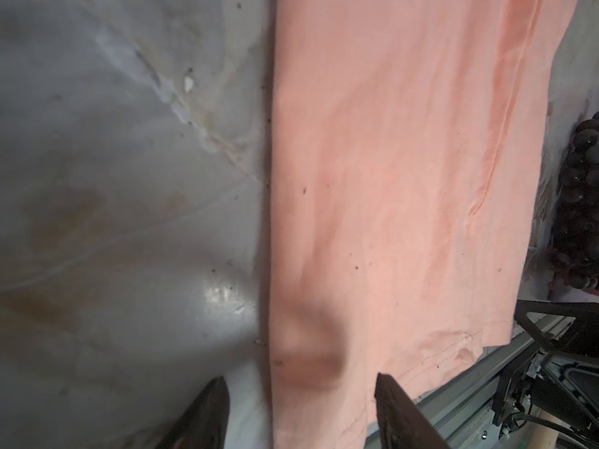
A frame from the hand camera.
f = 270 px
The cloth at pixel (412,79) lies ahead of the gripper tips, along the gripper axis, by 2.5 inches.
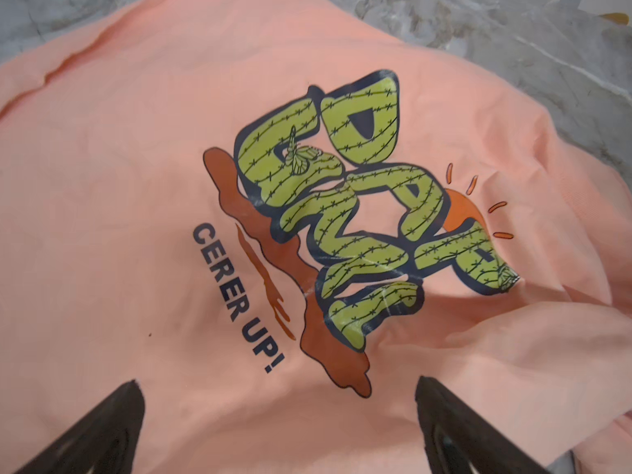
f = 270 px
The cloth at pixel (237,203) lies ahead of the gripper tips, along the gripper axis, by 5.1 inches.
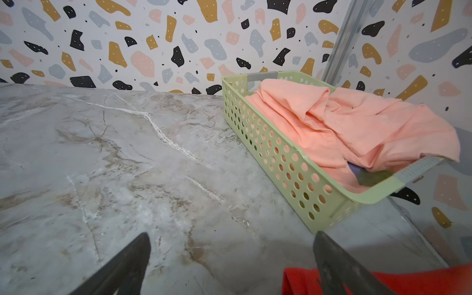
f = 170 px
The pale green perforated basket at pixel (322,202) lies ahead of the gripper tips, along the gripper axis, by 2.5 inches.
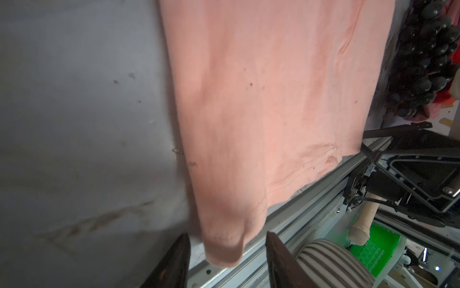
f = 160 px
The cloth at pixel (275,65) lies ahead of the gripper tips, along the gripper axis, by 1.5 inches.
